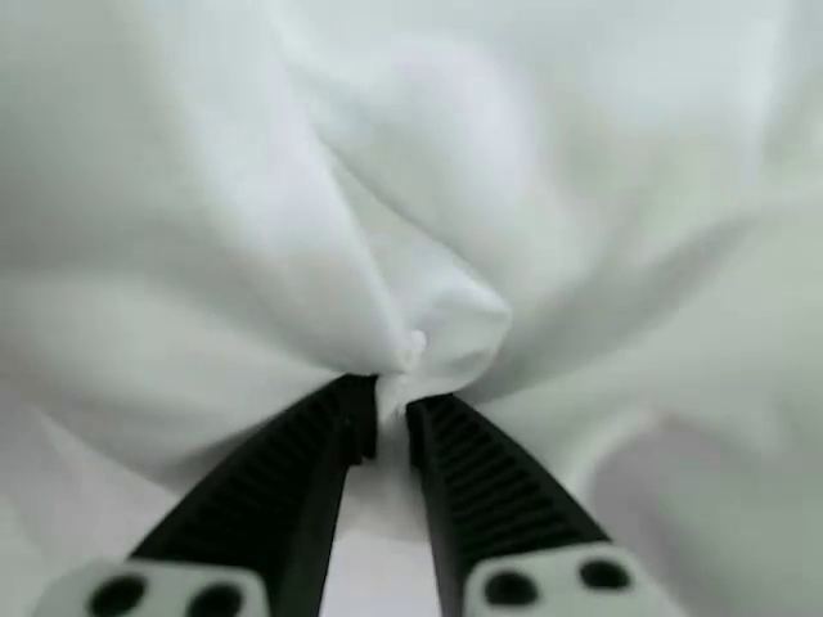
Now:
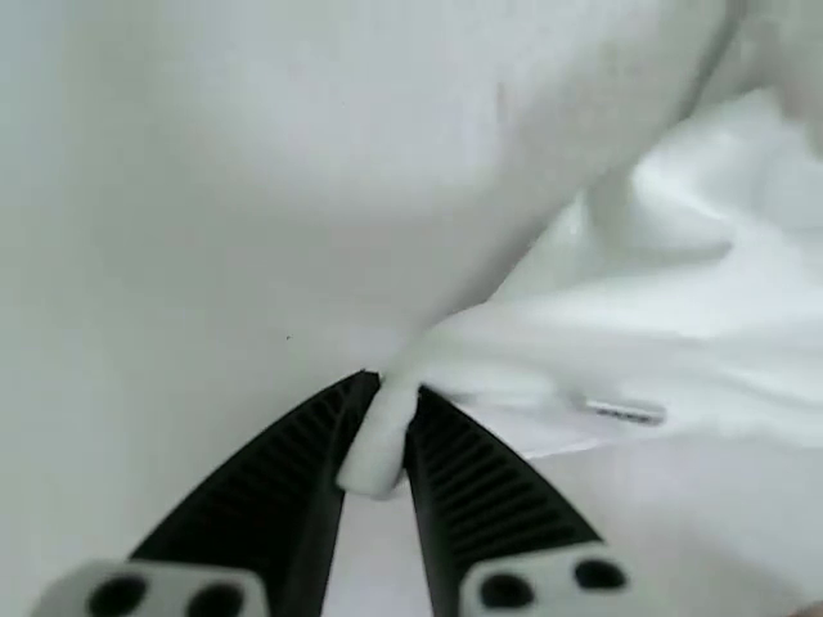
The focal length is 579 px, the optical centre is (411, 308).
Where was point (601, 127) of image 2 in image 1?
out of view
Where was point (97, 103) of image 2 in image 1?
out of view
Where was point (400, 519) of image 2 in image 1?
hidden
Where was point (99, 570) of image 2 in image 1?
on the gripper
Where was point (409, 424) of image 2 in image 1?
moved
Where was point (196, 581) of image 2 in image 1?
on the gripper
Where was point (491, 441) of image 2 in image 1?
on the gripper
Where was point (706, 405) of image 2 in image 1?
out of view
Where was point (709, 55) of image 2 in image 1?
out of view
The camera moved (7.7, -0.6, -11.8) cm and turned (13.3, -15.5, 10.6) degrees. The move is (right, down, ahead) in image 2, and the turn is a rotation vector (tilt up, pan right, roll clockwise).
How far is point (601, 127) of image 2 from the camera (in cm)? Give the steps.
In image 1: out of view, so can't triangulate
Depth ≈ 18.9 cm
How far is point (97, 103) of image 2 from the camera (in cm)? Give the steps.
In image 1: out of view, so can't triangulate
Depth ≈ 24.0 cm
